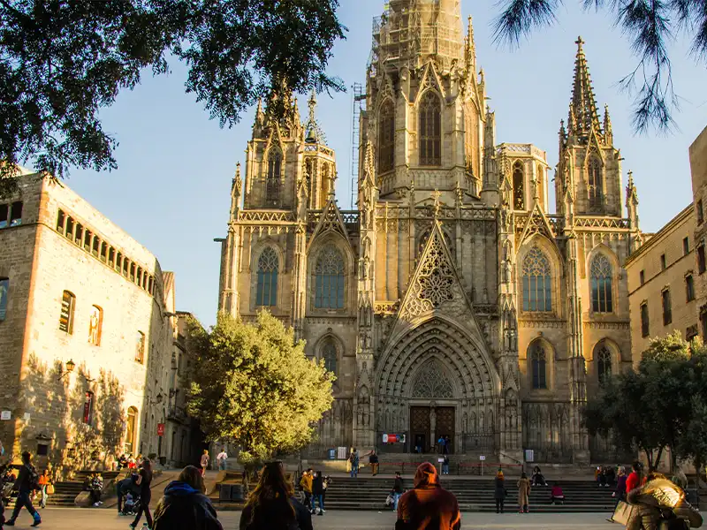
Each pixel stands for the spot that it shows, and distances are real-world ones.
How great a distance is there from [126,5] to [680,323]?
1246 inches

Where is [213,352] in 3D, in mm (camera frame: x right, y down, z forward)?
(-5774, 3628, 34693)

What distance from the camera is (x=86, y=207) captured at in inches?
1297

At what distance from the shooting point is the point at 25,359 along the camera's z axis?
2819cm

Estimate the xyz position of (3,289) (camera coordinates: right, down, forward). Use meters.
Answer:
(-12.25, 0.85, 29.64)

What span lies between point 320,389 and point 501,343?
39.5ft

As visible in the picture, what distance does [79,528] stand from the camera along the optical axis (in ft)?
59.8

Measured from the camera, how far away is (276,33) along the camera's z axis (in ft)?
39.6

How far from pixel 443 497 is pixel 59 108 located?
8.34m

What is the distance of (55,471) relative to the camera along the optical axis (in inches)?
1184

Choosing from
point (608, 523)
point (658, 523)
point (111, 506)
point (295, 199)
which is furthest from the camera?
point (295, 199)

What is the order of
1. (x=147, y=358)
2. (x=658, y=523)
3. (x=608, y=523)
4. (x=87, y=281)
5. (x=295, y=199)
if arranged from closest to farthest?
(x=658, y=523) → (x=608, y=523) → (x=87, y=281) → (x=147, y=358) → (x=295, y=199)

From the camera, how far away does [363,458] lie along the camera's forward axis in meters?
42.6

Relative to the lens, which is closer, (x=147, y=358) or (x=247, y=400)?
(x=247, y=400)

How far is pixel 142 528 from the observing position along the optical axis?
1764 cm

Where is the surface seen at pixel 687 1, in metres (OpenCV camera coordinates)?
(3.49, -2.76, 8.70)

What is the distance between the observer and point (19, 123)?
12.2 metres

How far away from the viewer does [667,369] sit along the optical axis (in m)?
29.6

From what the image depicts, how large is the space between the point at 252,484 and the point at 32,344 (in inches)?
359

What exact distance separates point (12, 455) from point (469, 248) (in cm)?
2788

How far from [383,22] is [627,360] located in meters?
28.6

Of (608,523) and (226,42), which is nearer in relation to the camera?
(226,42)
